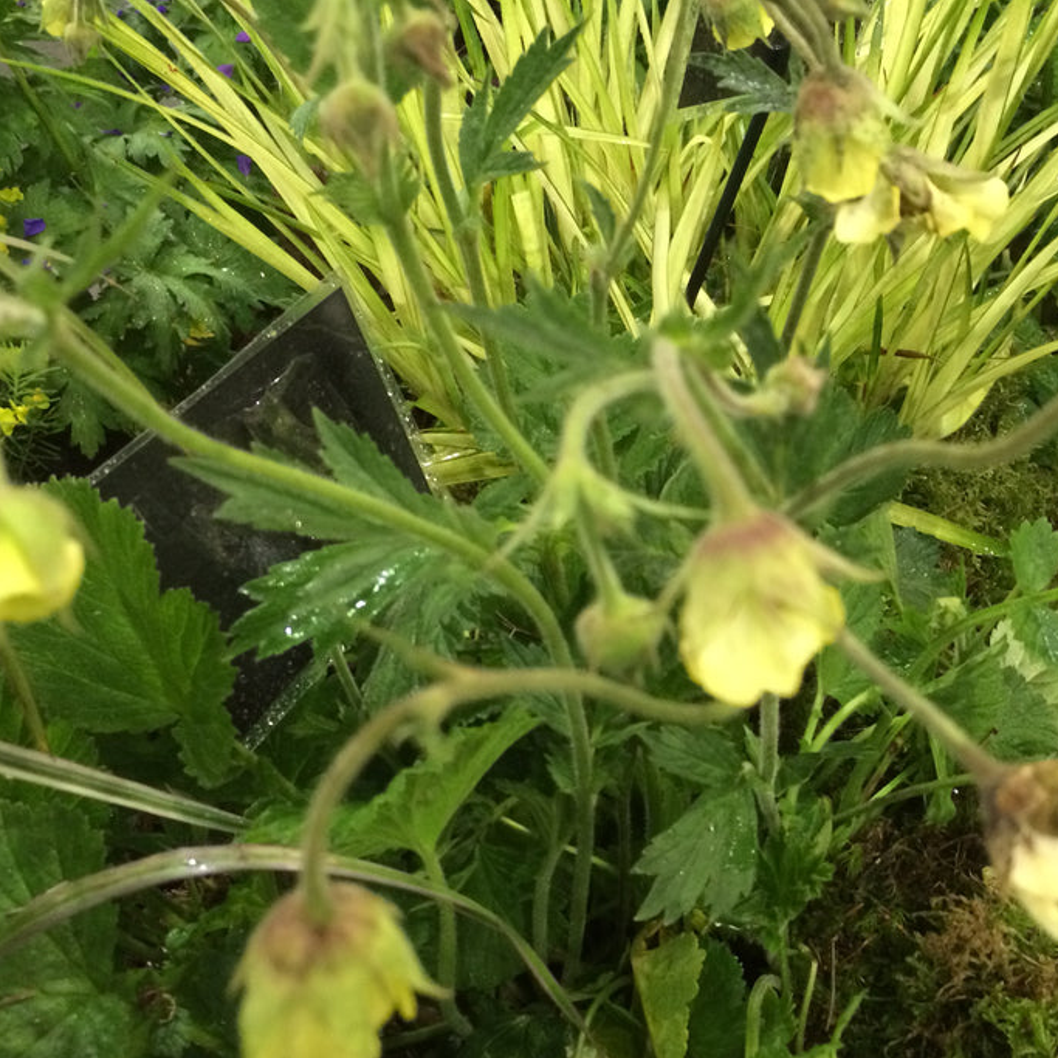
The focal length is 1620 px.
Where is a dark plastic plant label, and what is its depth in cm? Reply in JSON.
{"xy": [276, 425], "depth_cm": 30.7}
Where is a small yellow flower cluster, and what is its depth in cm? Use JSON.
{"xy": [883, 168], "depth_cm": 22.9}
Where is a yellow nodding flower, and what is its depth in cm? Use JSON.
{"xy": [326, 987], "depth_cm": 17.9}
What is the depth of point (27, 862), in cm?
27.4
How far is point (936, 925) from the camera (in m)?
0.359
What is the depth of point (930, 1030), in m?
0.346
